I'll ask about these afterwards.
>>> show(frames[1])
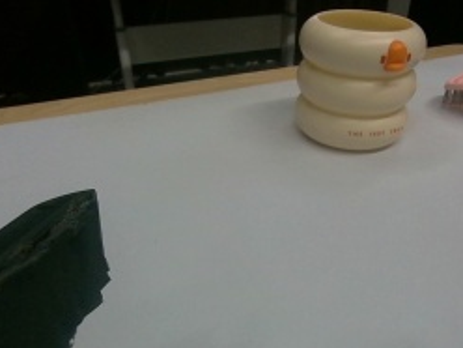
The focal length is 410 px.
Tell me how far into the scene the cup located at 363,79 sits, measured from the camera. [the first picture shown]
The camera is 31.3 centimeters from the cup located at 363,79.
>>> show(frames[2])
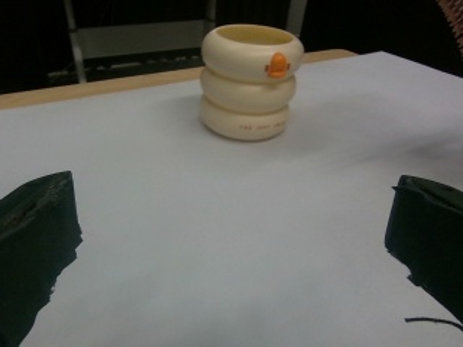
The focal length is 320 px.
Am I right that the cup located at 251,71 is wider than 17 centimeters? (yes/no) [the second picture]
no
